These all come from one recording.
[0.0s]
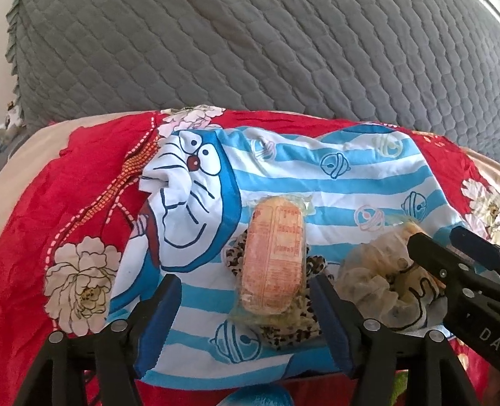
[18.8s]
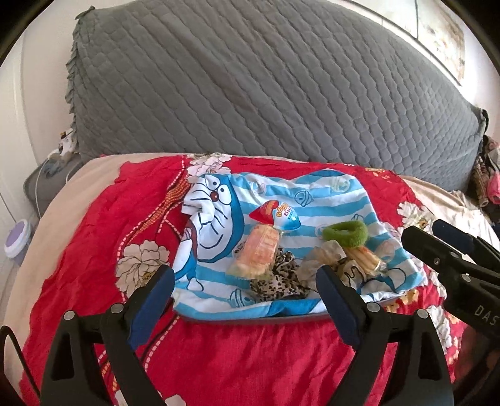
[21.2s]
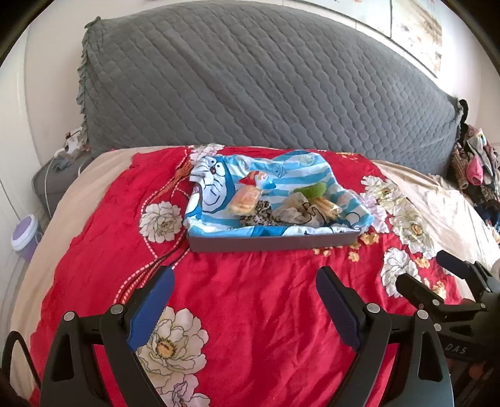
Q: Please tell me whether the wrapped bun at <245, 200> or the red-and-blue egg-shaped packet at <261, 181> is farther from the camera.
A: The red-and-blue egg-shaped packet.
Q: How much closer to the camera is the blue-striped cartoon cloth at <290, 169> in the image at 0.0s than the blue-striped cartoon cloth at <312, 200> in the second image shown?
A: 71 mm.
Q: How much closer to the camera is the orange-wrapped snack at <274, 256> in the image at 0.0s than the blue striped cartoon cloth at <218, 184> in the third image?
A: 275 mm.
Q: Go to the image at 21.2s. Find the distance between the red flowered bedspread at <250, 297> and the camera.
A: 253 mm.
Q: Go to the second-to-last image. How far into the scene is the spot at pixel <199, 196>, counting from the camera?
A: 290 mm.
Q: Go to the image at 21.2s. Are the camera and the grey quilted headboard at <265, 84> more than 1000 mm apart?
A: No.
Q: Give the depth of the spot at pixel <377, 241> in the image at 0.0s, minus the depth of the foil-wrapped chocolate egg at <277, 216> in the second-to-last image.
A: -113 mm.
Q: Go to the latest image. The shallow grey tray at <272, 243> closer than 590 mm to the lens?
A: Yes.
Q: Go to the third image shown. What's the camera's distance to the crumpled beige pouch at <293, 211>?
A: 322 mm.
